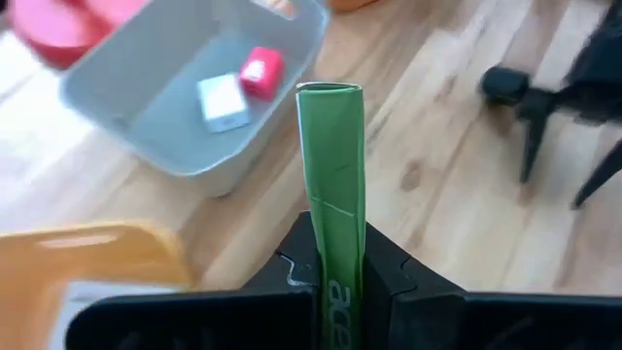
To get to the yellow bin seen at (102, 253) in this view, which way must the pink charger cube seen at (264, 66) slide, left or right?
Left.
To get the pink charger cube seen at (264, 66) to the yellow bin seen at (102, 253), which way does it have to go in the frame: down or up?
Down.
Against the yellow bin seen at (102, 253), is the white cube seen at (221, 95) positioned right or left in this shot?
Right.
